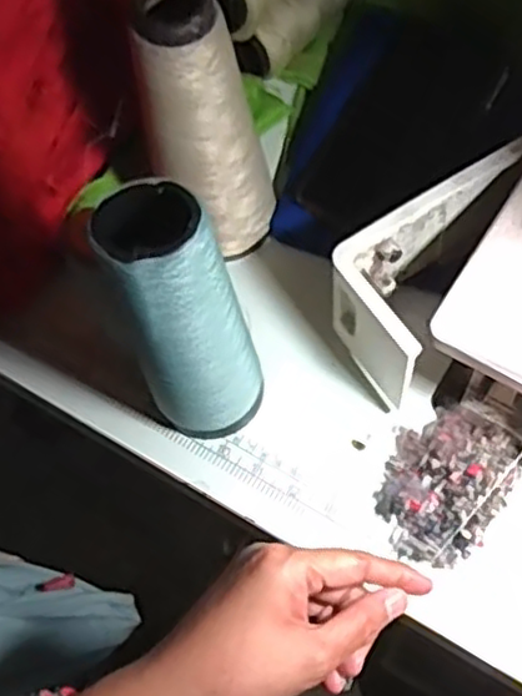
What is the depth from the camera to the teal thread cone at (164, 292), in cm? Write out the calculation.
Opposite edges: (129, 182), (231, 433)
True span across the line of sight ≈ 14.1 cm
Span in the image = sqrt((231 - 129)^2 + (433 - 182)^2) = 271 px
Focal length ≈ 780 px
Distance from the camera = focal length * true span / span in the image = 780 * 14.1 / 271 = 40.6 cm
